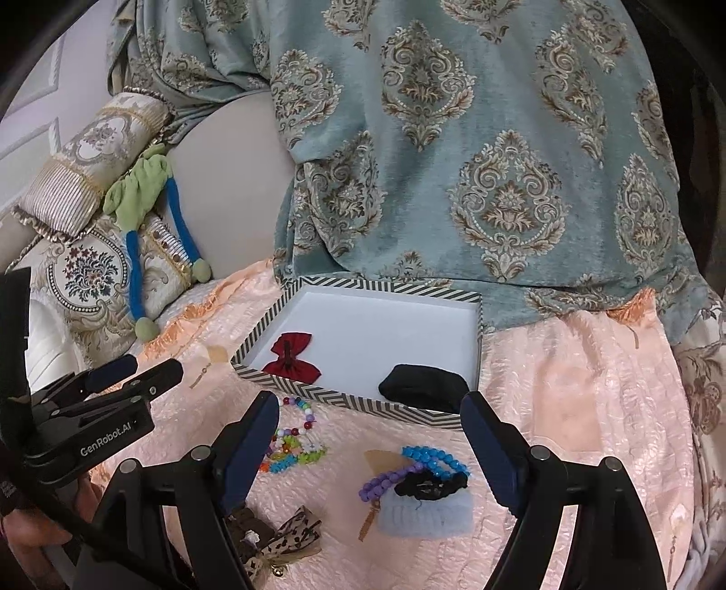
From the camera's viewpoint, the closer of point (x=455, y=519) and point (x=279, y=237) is point (x=455, y=519).
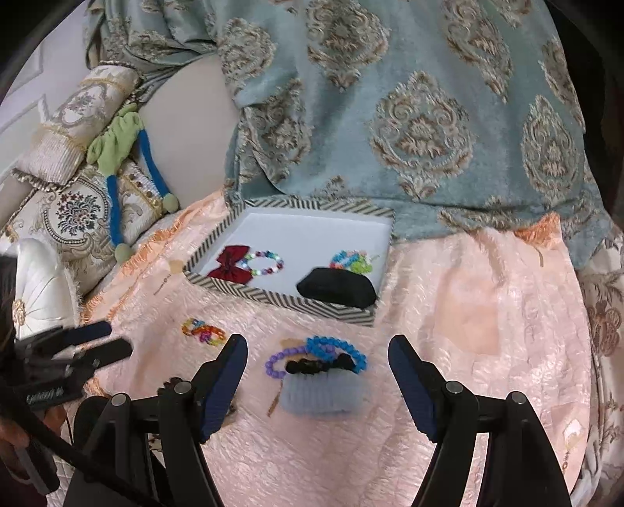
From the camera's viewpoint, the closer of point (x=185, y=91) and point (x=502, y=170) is point (x=502, y=170).
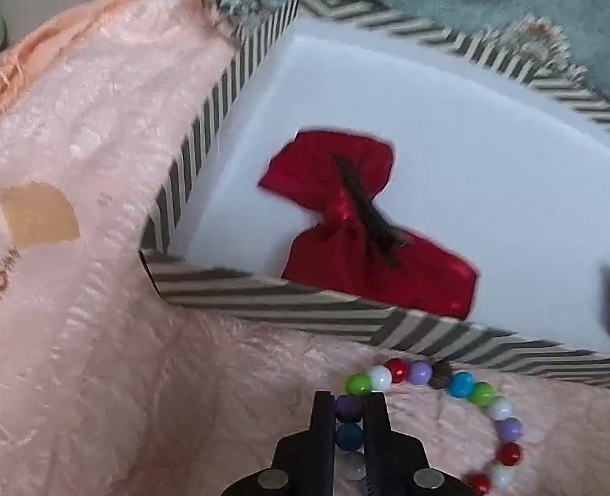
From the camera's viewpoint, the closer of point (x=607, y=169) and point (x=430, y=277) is point (x=430, y=277).
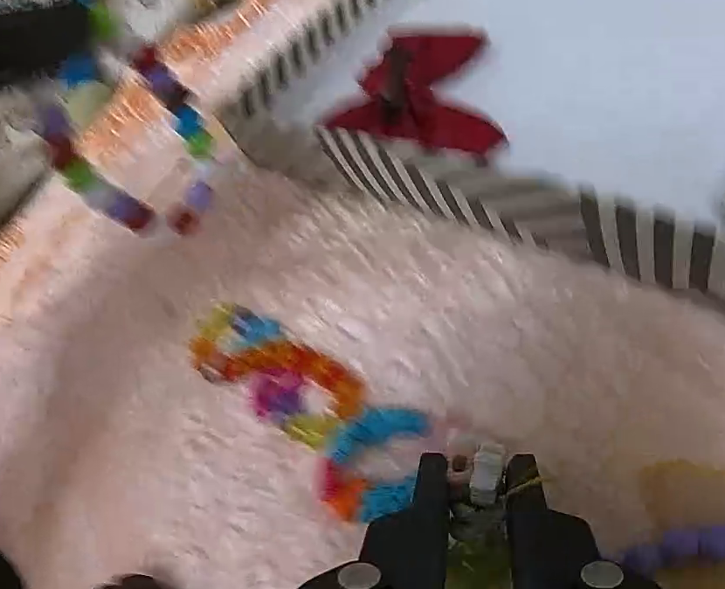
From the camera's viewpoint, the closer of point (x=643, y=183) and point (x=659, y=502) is point (x=659, y=502).
